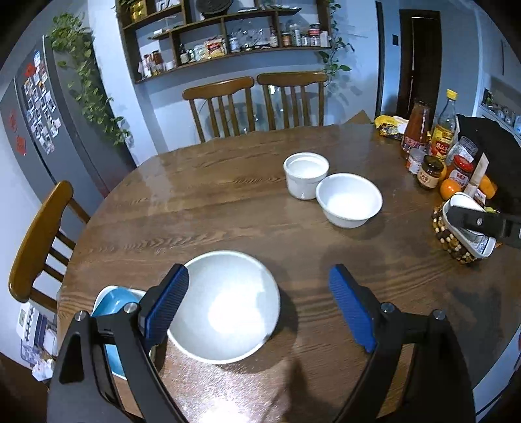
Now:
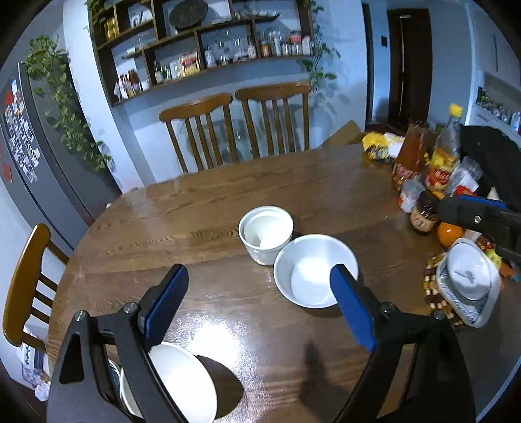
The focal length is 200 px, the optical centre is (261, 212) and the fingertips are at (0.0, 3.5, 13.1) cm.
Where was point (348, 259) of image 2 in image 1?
[373, 194]
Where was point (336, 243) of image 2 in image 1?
[362, 181]
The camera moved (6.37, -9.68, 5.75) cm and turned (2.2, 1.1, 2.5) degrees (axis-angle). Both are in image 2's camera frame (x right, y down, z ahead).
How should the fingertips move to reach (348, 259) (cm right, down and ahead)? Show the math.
Match in image 1: (373, 194)
Lens distortion: too large to triangulate
Depth by eye ~ 25.3 cm
Right of the camera ~ 12.0 cm
Down from the camera ~ 6.4 cm
Offset = (right, down, depth) - fingertips = (12.0, 6.4, 25.3) - (0.0, 3.5, 13.1) = (12.0, 2.9, 12.2) cm
Would closing now pinch that exact spot? no
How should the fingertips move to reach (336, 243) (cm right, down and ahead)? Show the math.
Match in image 1: (362, 181)
Lens distortion: too large to triangulate
Depth by eye ~ 27.0 cm
Right of the camera ~ 10.7 cm
Down from the camera ~ 4.3 cm
Offset = (right, down, depth) - fingertips = (10.7, 4.3, 27.0) - (0.0, 3.5, 13.1) = (10.7, 0.8, 13.9) cm
Would closing now pinch that exact spot? no
